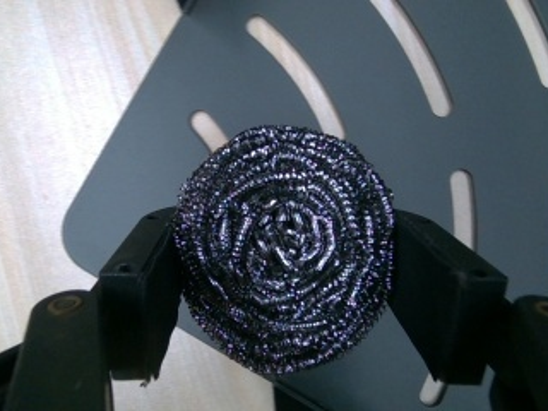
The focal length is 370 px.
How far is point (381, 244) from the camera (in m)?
0.079
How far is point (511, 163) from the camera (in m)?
0.136
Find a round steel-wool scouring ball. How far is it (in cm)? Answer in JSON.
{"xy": [283, 220], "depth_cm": 7.5}
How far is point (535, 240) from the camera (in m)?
0.136
